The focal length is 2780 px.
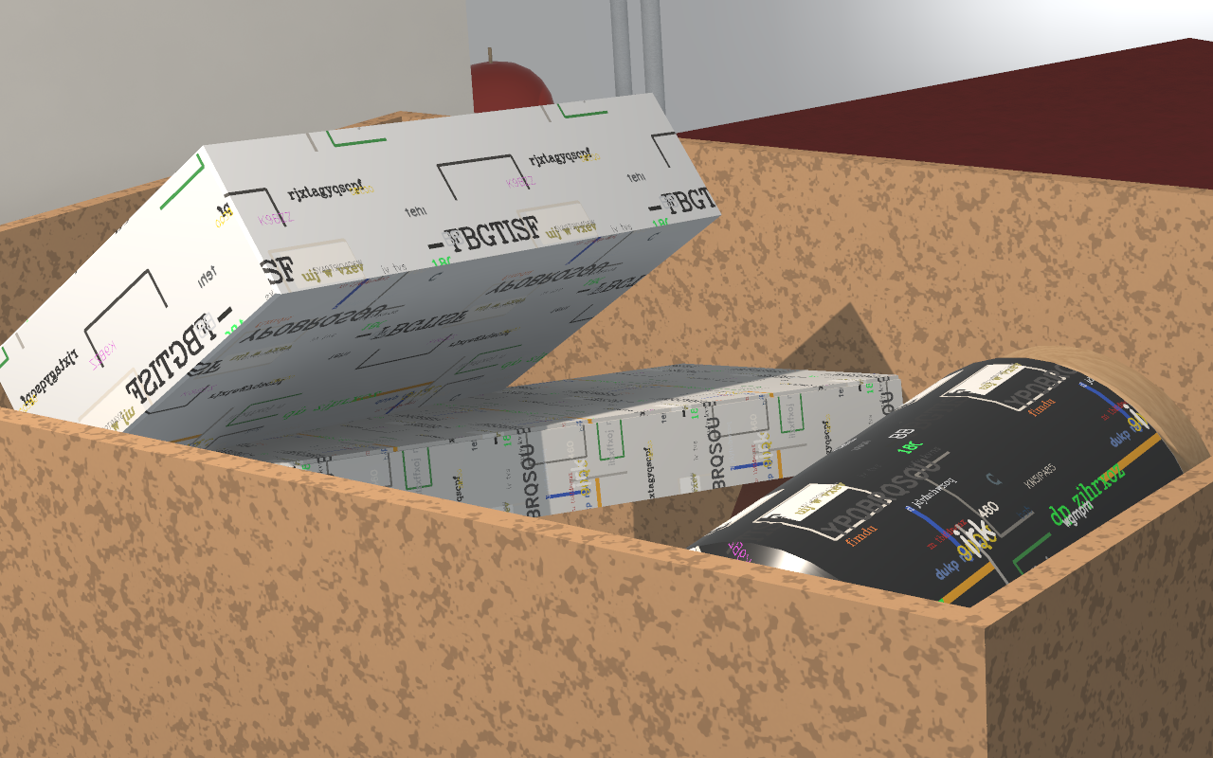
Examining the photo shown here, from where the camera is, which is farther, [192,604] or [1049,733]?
[192,604]

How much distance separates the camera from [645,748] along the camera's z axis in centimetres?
51.7

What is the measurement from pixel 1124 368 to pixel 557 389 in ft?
0.606

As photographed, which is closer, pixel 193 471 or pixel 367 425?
pixel 193 471

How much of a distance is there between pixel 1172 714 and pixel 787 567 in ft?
0.275

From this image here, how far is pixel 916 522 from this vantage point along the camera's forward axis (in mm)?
580

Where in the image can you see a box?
(358, 271)

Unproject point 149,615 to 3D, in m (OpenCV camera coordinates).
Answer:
(-0.098, 0.051, 0.598)

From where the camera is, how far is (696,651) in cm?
50.3

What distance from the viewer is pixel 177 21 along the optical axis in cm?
155.5

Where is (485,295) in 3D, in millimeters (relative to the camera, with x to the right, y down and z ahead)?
(-30, -21, 695)

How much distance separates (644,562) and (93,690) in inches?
6.63

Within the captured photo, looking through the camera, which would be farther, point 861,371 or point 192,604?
point 861,371

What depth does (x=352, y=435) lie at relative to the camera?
27.66 inches

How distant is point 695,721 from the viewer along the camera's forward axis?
508 millimetres

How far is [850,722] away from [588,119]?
27.3 centimetres

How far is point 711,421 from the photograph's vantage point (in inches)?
27.56

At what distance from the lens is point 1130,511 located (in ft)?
1.680
